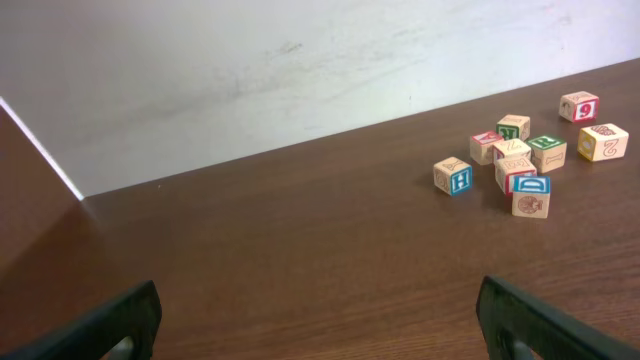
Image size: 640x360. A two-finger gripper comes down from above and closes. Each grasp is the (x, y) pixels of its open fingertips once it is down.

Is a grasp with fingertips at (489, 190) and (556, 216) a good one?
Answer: Yes

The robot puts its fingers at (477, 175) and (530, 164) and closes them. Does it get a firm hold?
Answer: No

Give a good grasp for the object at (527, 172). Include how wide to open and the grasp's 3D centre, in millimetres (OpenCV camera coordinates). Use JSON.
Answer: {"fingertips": [[495, 196], [552, 189]], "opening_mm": 56, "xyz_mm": [216, 13, 343]}

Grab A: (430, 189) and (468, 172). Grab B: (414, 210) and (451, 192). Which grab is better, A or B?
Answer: A

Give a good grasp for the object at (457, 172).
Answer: [[441, 192], [474, 178]]

